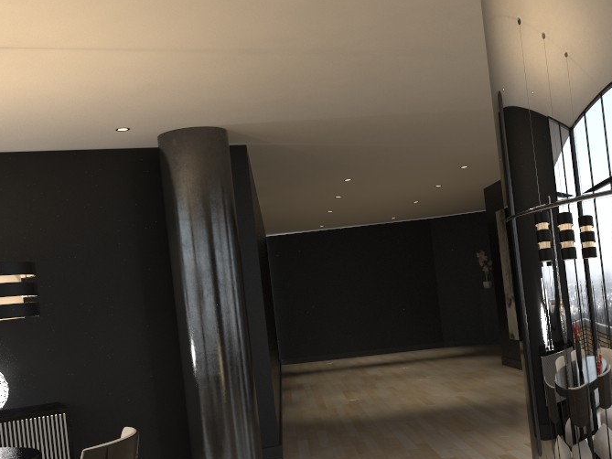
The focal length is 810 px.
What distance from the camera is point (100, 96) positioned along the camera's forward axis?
501 centimetres

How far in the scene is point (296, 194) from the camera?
424 inches

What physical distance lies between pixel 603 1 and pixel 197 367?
5008mm

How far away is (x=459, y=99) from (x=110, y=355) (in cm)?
338

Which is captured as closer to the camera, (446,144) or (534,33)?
(534,33)

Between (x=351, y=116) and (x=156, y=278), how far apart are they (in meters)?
2.04

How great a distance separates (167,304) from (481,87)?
297cm

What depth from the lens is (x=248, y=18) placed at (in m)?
3.99

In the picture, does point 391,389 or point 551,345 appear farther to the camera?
point 391,389

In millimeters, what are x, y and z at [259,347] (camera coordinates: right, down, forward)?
(-400, 1015, 6855)

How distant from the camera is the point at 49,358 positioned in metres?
6.14

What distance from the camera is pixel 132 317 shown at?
645 centimetres

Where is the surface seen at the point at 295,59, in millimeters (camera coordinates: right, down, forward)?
(-61, -976, 4760)

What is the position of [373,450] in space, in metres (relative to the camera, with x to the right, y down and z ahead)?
(0.58, 1.89, 6.81)

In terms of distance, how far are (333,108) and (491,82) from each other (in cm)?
433

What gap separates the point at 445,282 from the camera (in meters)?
17.0

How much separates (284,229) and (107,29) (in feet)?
39.2

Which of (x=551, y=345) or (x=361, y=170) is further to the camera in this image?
(x=361, y=170)

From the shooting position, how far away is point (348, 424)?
828cm

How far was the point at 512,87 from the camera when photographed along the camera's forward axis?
5.41 ft

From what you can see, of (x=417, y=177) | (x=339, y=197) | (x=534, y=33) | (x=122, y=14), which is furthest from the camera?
(x=339, y=197)

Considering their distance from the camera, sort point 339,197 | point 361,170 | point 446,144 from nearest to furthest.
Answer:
point 446,144, point 361,170, point 339,197

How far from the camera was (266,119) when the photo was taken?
618cm
